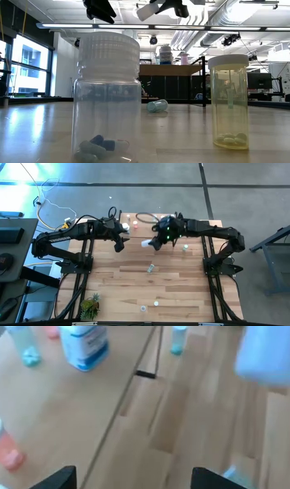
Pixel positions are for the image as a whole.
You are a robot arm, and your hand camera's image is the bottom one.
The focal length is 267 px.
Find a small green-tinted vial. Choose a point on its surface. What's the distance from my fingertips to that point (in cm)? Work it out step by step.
Where the fingertips would meet: pixel (139, 480), depth ≈ 11.0 cm
Small green-tinted vial: pixel (21, 338), depth ≈ 30.2 cm
Forward = object depth - fingertip depth = 30.2 - 11.0 = 19.2 cm
Right of the fingertips ≈ -11.7 cm
Down from the fingertips ≈ -12.8 cm
Straight-line distance = √(forward² + right² + down²) = √(19.2² + (-11.7)² + (-12.8)²) = 25.9 cm
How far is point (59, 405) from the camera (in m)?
0.300
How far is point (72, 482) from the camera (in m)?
0.094
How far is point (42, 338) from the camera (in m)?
0.360
